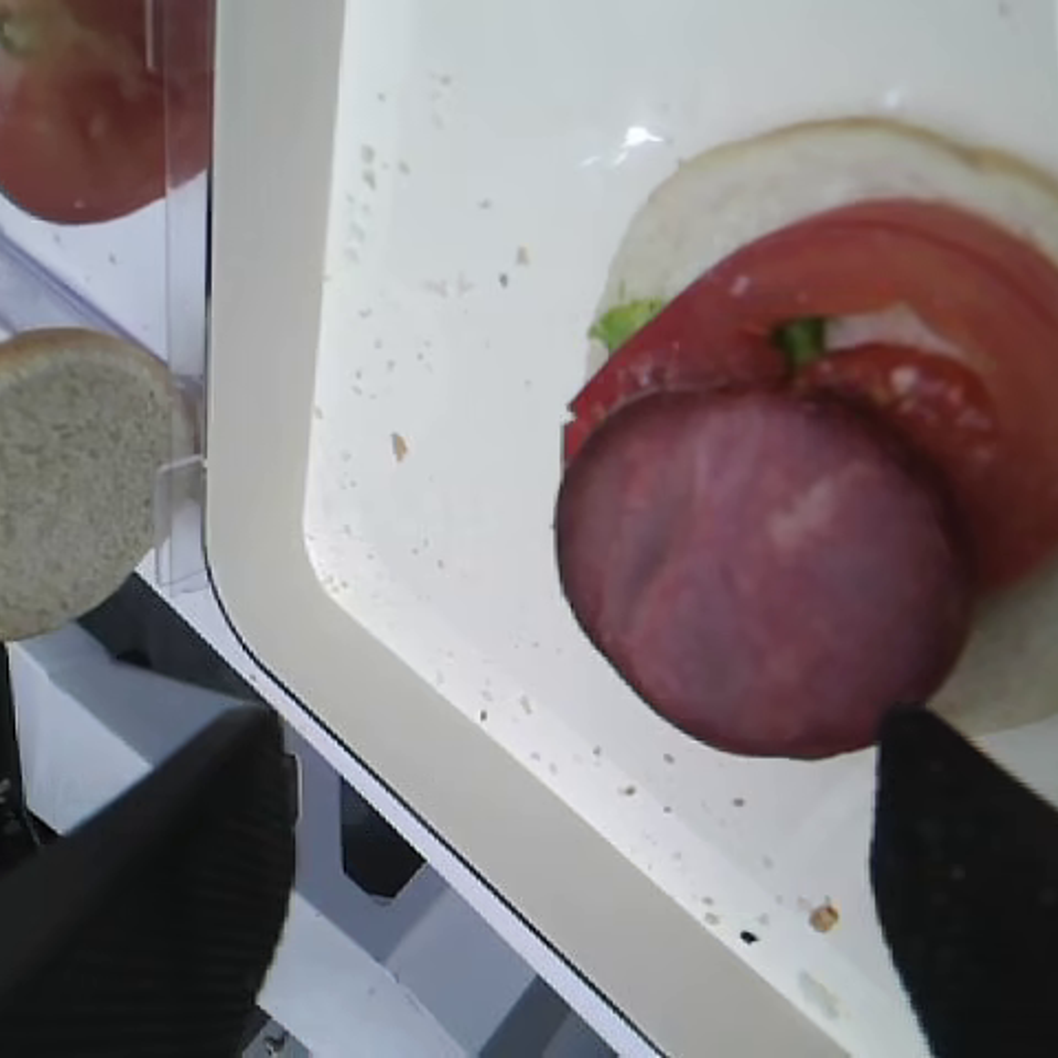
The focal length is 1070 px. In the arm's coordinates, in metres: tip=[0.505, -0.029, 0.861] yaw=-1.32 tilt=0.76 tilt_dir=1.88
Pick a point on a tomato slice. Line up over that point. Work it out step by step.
Tomato slice: pixel (975, 355)
Where the gripper would land: (781, 654)
Error right in the picture ≈ 0.014 m
Error up in the picture ≈ 0.042 m
Picture right, in the arm's axes = (cos(yaw), sin(yaw)) = (cos(-1.32), sin(-1.32)) = (0.248, -0.969)
Picture up, in the arm's axes = (-sin(yaw), cos(yaw)) = (0.969, 0.248)
Move = error right × picture right + error up × picture up = 0.014 × (0.248, -0.969) + 0.042 × (0.969, 0.248) = (0.044, -0.003) m
Goal = tip + move = (0.505, -0.029) + (0.044, -0.003) = (0.549, -0.032) m
Distance to move = √(0.044² + (-0.003)²) = 0.044 m
Lined up before the move (within 0.02 m)? 0.044 ≥ 0.02, so no
